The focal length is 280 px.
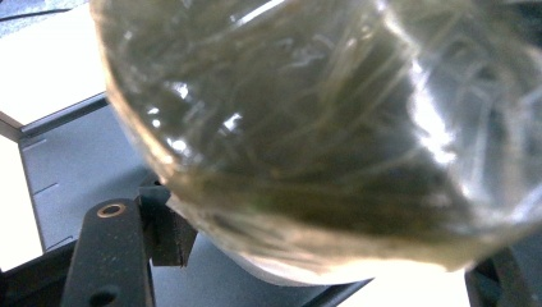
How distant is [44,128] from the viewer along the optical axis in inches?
7.79

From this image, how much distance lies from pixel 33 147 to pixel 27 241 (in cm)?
6.4

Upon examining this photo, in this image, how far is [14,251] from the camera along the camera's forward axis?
17.4cm

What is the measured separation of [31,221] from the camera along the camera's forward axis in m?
0.184

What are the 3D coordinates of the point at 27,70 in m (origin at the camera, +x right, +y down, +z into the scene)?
(-0.214, -0.073, 0.243)

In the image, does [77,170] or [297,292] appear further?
[77,170]

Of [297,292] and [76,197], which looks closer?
[297,292]

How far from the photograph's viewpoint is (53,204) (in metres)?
0.176

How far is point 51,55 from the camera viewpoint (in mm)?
251

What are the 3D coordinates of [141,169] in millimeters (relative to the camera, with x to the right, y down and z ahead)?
(-86, 11, 185)

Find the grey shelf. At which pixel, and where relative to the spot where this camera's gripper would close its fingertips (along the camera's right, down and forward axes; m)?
(77, 159), offset (-0.144, -0.002, 0.077)

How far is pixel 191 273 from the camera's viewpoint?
156mm

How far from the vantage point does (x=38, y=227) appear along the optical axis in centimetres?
17.0

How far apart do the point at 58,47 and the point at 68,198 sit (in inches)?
6.45

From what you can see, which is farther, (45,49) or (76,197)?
(45,49)

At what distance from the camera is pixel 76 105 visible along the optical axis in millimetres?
203

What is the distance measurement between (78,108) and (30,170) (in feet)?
0.173

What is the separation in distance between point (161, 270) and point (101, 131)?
111 millimetres
